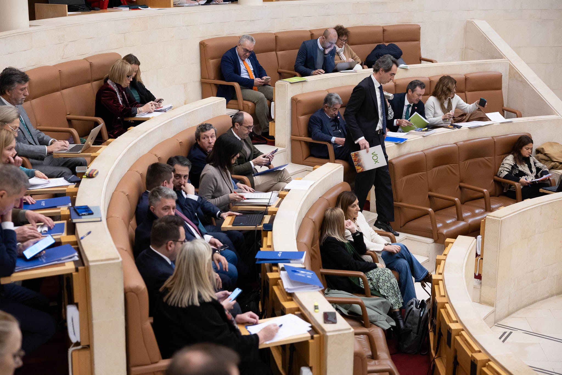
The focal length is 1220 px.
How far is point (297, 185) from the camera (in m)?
9.535
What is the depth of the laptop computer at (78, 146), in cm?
885.2
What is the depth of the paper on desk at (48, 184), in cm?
746.9
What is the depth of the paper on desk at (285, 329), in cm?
587.9
